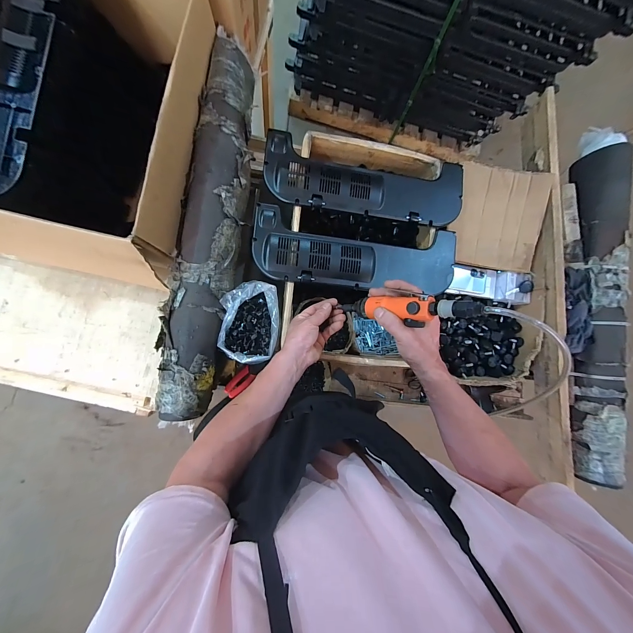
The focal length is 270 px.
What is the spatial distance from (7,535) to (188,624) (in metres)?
1.96

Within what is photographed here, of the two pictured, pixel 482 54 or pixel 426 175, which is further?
pixel 482 54

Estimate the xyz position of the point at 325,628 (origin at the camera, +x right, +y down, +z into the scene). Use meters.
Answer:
(0.006, 0.209, 0.184)

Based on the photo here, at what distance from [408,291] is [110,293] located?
30.06 inches

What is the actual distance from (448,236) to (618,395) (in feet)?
1.99

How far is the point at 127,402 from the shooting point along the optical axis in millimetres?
744

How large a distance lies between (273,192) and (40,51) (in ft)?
1.52

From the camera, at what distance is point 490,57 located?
4.727 feet

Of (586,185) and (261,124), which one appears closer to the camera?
(586,185)

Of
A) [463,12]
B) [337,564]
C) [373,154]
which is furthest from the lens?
[463,12]

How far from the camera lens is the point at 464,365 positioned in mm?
752

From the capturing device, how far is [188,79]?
21.71 inches

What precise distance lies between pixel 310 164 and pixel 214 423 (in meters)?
0.57

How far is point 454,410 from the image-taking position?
17.09 inches

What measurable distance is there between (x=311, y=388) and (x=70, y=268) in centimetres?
71.6

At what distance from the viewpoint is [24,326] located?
0.71m

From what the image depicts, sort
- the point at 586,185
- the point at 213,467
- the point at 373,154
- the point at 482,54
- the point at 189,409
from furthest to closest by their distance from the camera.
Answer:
1. the point at 482,54
2. the point at 586,185
3. the point at 373,154
4. the point at 189,409
5. the point at 213,467

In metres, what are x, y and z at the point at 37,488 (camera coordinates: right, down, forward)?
(-1.318, 0.815, 1.297)

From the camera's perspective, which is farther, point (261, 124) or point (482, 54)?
point (482, 54)

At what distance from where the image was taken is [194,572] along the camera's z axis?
21.2 cm

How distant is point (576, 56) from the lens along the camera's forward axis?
1.07 meters

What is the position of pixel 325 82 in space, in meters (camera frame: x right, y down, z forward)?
(0.050, -1.229, 1.442)

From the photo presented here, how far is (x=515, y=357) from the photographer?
782 millimetres
